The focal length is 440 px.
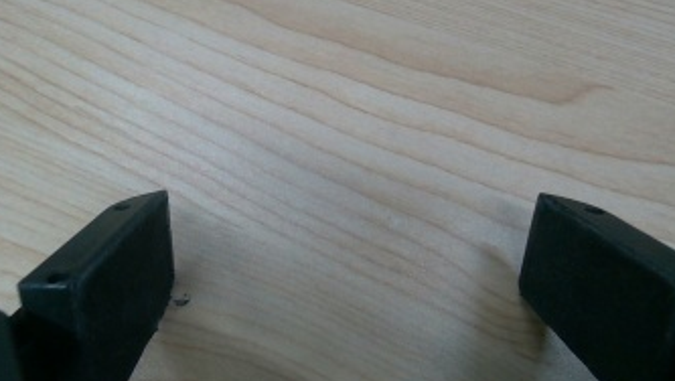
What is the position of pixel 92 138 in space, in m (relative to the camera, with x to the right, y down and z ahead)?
(-0.068, -0.014, 0.118)

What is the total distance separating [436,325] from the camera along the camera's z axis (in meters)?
0.101

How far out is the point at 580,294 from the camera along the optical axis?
77 millimetres

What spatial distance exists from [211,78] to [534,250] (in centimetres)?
9.7

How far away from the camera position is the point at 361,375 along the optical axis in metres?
0.095

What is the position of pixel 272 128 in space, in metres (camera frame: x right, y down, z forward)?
(-0.018, -0.017, 0.122)

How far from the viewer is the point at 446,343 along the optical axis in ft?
0.326

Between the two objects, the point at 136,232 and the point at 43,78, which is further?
the point at 43,78

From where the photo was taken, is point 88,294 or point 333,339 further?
point 333,339

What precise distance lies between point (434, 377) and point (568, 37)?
0.114m

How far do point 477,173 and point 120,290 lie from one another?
0.091m

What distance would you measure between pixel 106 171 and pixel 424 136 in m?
0.087

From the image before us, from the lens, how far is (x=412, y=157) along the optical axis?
12.1cm

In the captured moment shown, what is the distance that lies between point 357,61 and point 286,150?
38mm

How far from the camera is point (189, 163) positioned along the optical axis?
116 millimetres

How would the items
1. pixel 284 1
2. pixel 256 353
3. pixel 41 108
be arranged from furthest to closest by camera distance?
pixel 284 1, pixel 41 108, pixel 256 353

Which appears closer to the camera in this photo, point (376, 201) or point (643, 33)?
point (376, 201)

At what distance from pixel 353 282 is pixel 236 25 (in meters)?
0.090

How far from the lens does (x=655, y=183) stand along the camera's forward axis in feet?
0.401

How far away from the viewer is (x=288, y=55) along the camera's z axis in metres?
0.135

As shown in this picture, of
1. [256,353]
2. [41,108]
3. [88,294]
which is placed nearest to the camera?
[88,294]

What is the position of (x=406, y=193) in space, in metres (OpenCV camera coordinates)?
(0.018, 0.001, 0.116)

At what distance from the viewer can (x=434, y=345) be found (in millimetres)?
99
